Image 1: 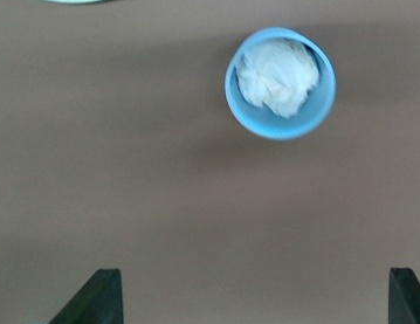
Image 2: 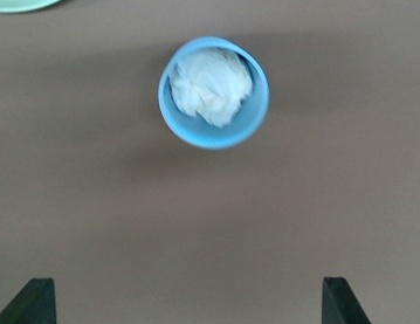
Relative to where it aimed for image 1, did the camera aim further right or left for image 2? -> right
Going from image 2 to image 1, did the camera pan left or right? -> left
